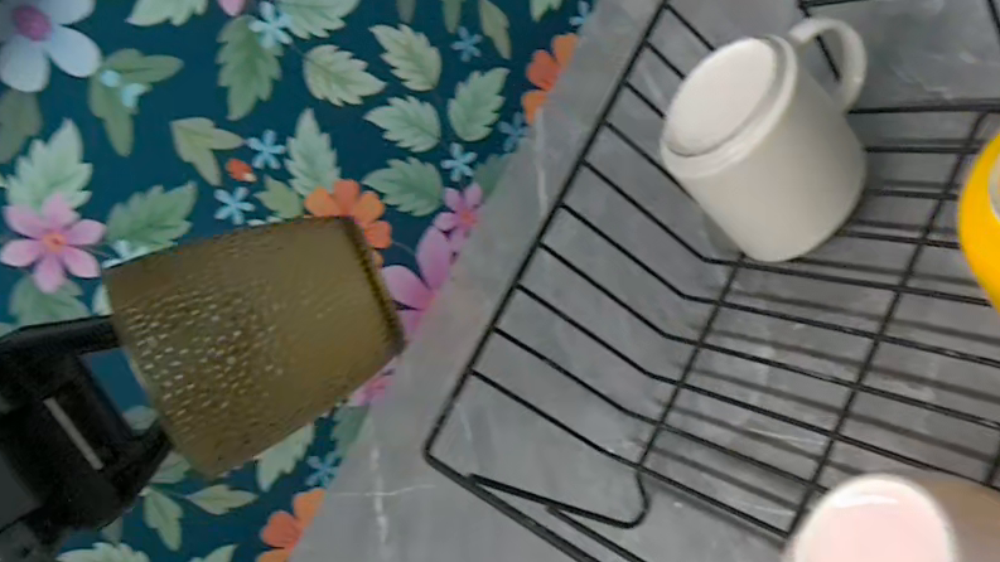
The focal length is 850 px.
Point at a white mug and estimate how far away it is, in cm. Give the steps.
Position in the image: (758, 145)
Opposite edges: (661, 136), (858, 141)
Span in pixels = sqrt((858 - 661)**2 + (141 - 136)**2) = 197 px
Physical span ~ 10.2 cm
Distance from the camera = focal length * physical span / span in pixels = 850 * 10.2 / 197 = 44.0 cm
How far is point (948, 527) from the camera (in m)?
0.244
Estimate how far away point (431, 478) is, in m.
0.656
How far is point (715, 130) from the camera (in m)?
0.428
